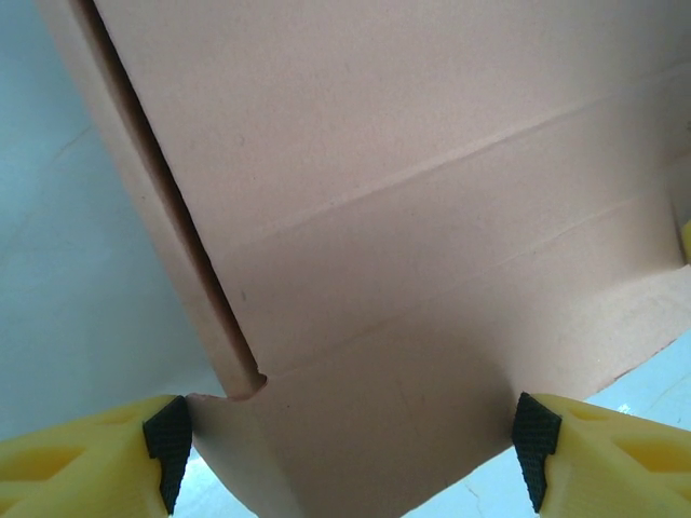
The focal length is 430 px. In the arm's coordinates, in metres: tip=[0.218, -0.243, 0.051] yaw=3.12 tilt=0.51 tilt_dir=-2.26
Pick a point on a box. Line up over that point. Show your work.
Box: pixel (404, 202)
Going straight down, the gripper lands at: (353, 416)
Error right in the image ~ 0.006 m
Error up in the image ~ 0.046 m
Image right, in the arm's axes = (cos(yaw), sin(yaw)) = (cos(3.12), sin(3.12)) = (-1.000, 0.022)
Image up, in the arm's axes = (-sin(yaw), cos(yaw)) = (-0.022, -1.000)
Move = error right * image right + error up * image up = 0.006 * (-1.000, 0.022) + 0.046 * (-0.022, -1.000) = (-0.007, -0.046) m
New position = tip + move = (0.218, -0.243) + (-0.007, -0.046) = (0.211, -0.289) m
Distance to move = sqrt((-0.007)**2 + (-0.046)**2) = 0.047 m
Lined up to begin with (within 0.02 m)? 0.047 >= 0.02, so no
